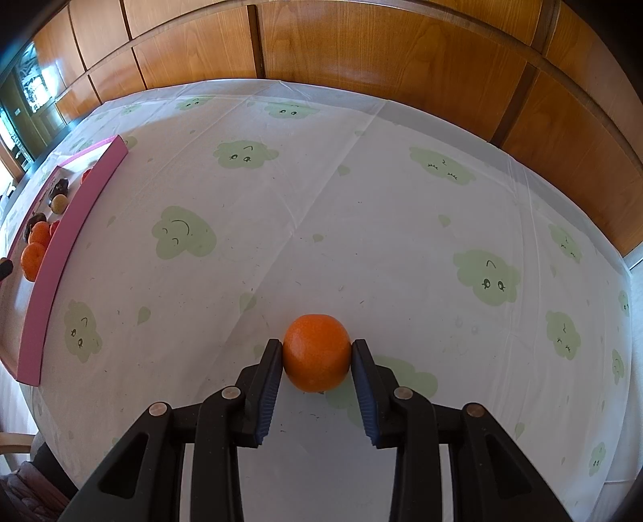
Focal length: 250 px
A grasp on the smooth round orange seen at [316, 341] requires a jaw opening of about 3.2 cm.
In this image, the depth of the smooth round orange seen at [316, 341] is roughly 11.0 cm.
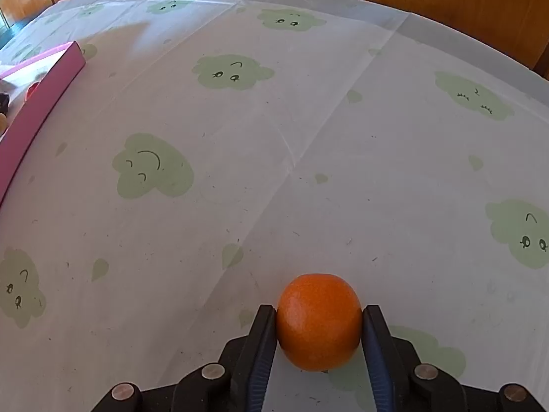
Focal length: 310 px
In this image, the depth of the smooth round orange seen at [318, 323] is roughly 10.7 cm.
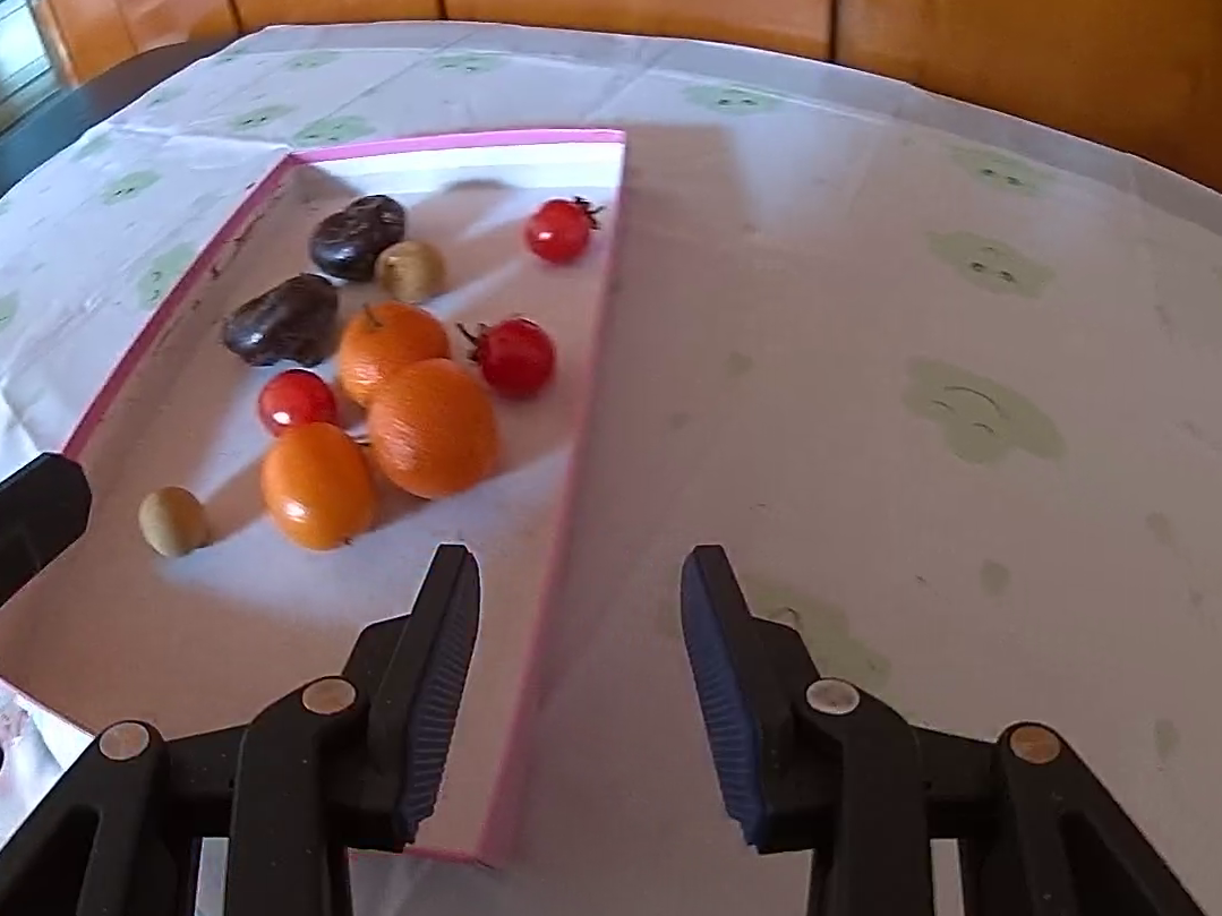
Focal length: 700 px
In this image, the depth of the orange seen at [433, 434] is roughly 19.2 cm.
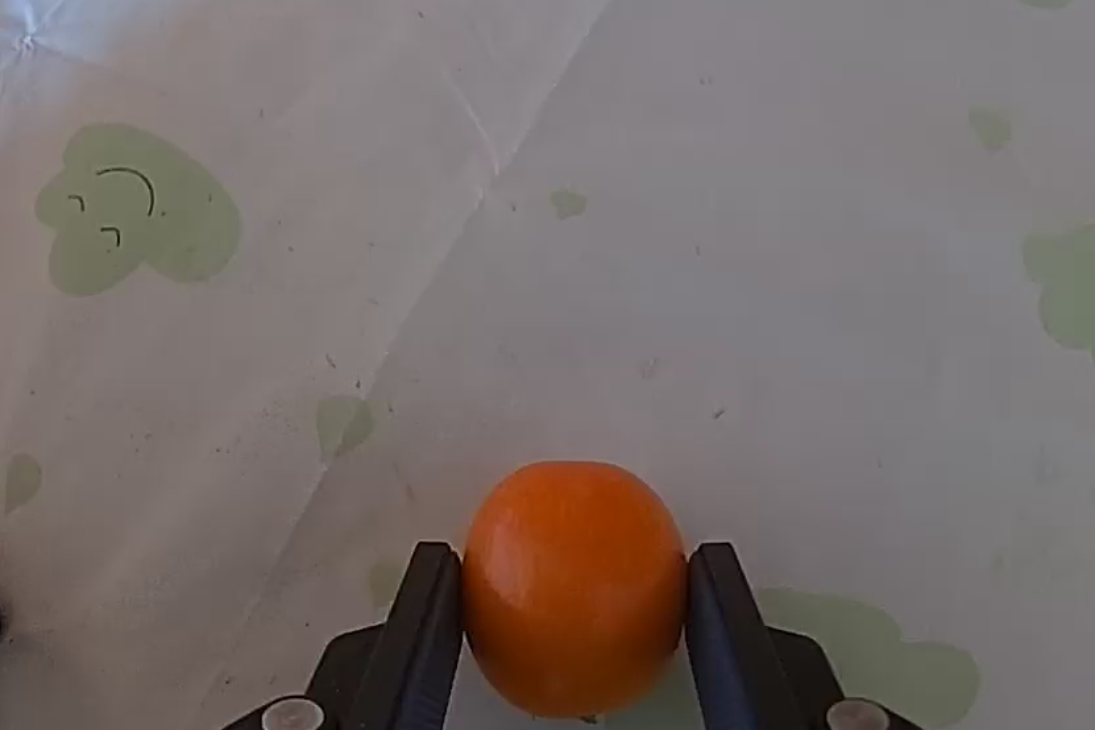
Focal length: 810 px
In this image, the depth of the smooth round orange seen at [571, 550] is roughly 11.0 cm.
